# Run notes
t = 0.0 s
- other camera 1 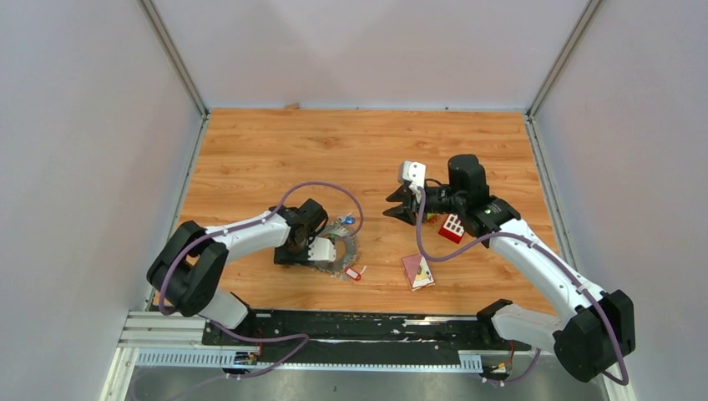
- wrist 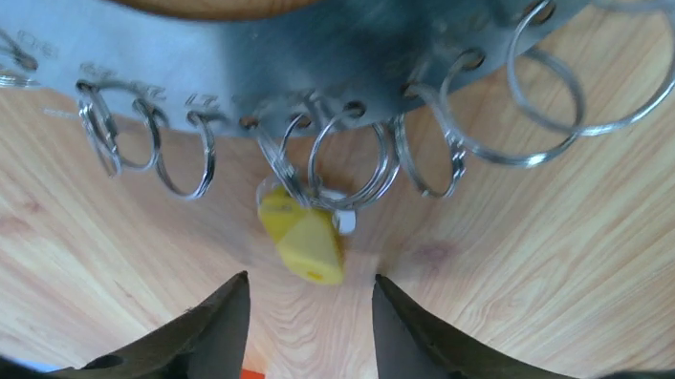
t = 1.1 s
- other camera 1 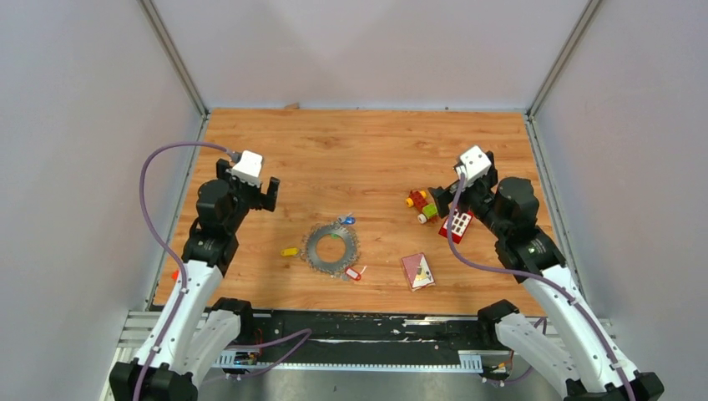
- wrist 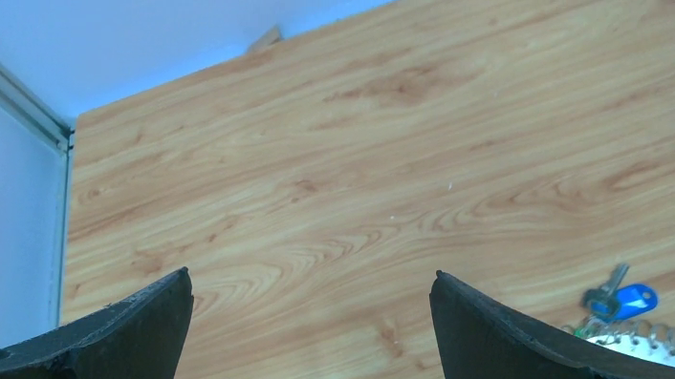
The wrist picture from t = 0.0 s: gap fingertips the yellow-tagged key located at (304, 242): 2.6 centimeters
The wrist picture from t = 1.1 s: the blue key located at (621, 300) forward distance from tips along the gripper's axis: 8.0 centimeters
